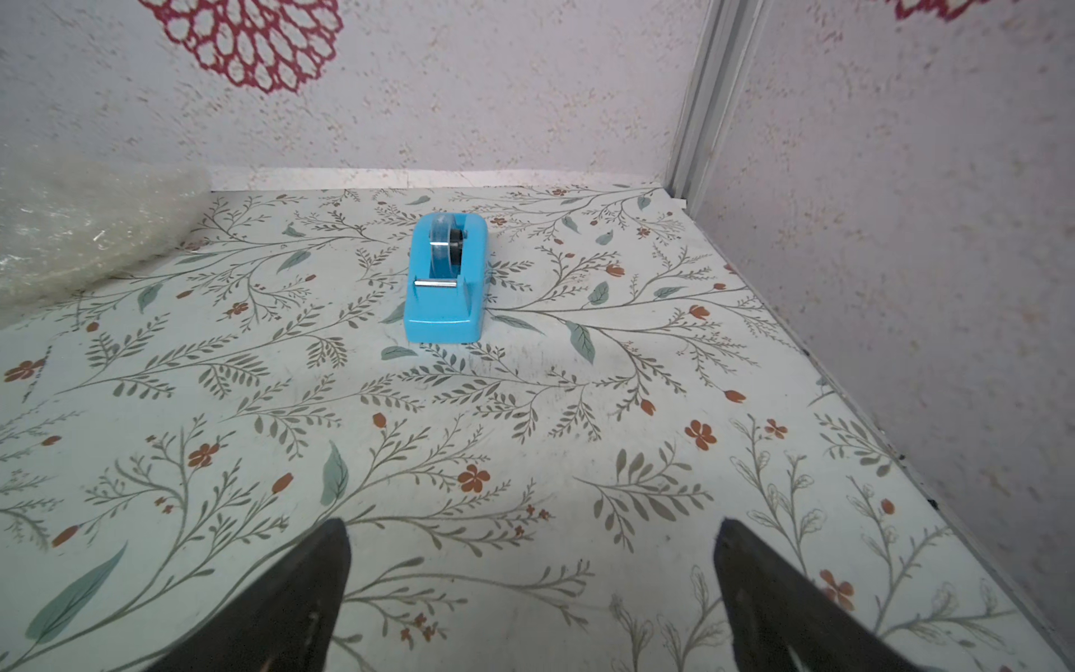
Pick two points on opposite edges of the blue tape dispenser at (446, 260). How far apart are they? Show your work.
Physical size: about 8.7 cm
Edge pixels: (442, 342), (449, 213)
Apparent size = sqrt((449 - 442)^2 + (342 - 213)^2) = 129 px
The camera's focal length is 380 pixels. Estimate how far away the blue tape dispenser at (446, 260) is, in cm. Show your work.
Distance = focal length * physical size / apparent size = 380 * 8.7 / 129 = 25.6 cm
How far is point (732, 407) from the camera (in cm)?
22.6
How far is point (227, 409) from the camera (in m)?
0.211
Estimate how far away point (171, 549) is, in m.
0.162
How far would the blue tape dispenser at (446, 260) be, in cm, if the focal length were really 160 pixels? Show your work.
Distance = focal length * physical size / apparent size = 160 * 8.7 / 129 = 10.8 cm
